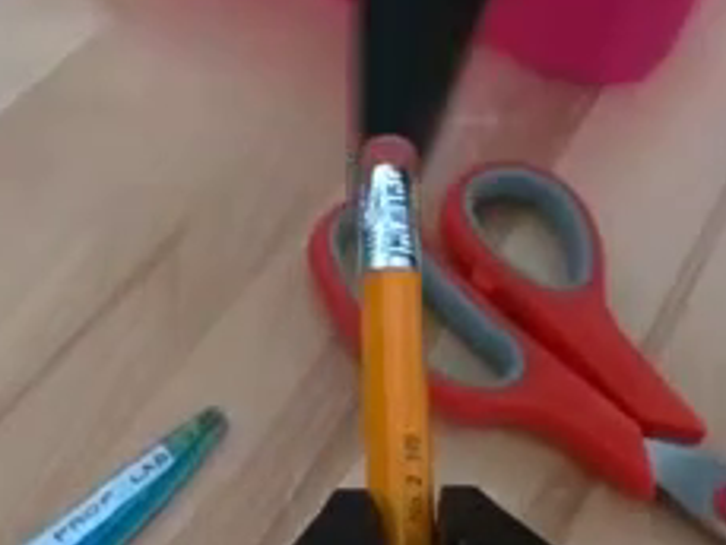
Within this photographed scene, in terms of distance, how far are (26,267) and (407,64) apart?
140 mm

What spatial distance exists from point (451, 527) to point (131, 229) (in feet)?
0.603

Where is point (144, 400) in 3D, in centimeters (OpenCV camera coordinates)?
(-5.0, 2.9, 22.9)

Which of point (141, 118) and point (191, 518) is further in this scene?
point (141, 118)

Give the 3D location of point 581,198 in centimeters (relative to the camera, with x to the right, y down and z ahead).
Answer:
(5.8, -1.9, 28.0)

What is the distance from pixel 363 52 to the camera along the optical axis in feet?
0.484

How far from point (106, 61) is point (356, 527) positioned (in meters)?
0.240

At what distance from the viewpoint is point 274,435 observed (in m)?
0.225

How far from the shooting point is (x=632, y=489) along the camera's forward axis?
0.715 ft

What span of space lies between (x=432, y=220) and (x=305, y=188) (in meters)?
0.035

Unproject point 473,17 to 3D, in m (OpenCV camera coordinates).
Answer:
(0.017, -0.041, 0.170)

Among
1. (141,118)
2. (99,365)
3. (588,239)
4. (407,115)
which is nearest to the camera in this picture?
(407,115)

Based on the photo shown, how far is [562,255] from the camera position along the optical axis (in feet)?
0.869

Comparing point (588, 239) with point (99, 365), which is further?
point (588, 239)

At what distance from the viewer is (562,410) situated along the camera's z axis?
22.4cm

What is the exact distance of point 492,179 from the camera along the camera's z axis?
0.884 feet

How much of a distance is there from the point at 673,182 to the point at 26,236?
0.173 meters

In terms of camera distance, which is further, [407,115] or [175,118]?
[175,118]

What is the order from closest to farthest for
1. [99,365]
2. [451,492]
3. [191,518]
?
[451,492], [191,518], [99,365]

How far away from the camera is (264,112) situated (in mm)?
294

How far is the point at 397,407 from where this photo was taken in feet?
0.362

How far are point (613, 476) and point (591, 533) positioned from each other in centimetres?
1.3

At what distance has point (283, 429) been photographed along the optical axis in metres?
0.226
